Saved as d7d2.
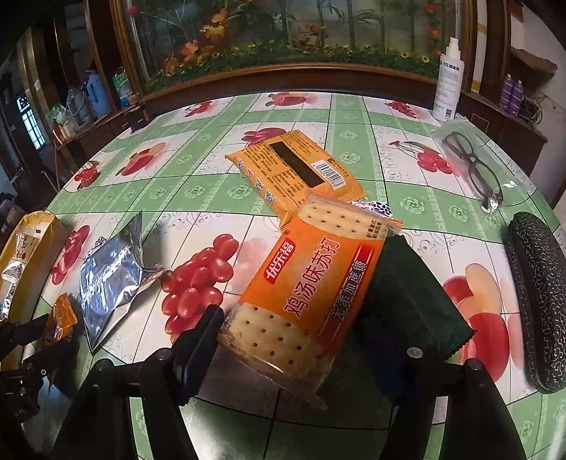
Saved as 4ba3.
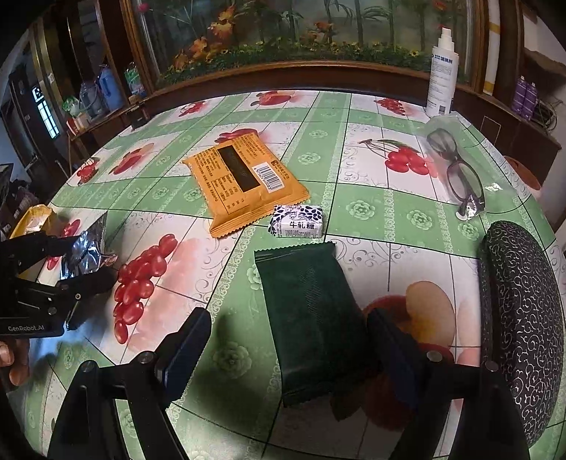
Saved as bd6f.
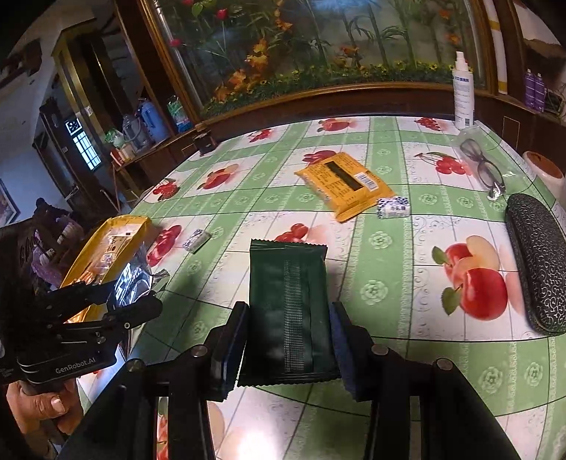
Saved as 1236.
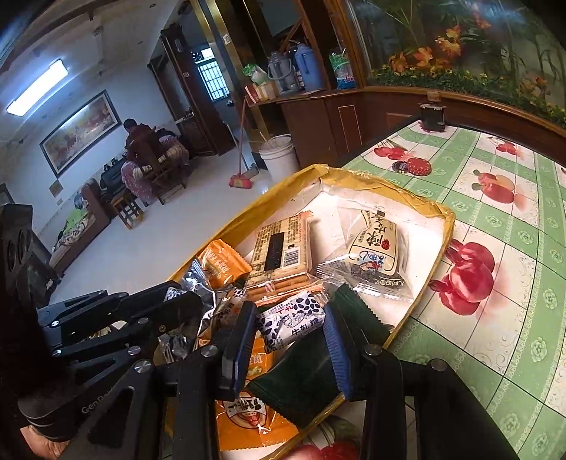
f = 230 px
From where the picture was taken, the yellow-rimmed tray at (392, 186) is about 0.220 meters away.
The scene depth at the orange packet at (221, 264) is 0.197 meters.
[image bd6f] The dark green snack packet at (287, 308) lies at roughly 0.116 meters from the camera.
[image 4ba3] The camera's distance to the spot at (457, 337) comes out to 0.094 meters.
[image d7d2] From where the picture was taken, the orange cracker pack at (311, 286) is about 0.106 meters away.
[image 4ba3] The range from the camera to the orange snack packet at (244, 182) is 0.174 meters.
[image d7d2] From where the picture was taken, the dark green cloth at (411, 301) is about 0.108 meters away.
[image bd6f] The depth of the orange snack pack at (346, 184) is 0.248 meters.
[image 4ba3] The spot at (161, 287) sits 0.143 meters from the camera.
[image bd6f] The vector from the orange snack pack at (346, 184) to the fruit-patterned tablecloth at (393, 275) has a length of 0.118 meters.
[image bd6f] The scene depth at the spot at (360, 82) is 0.936 meters.
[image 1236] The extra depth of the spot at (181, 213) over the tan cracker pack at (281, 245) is 2.114 meters.
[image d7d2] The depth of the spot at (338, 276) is 0.107 meters.
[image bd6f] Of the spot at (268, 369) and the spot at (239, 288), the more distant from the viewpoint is the spot at (239, 288).
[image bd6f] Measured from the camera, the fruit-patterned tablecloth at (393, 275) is 0.173 meters away.
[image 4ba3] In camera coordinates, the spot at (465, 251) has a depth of 0.131 meters.
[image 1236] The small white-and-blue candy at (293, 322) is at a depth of 0.116 meters.
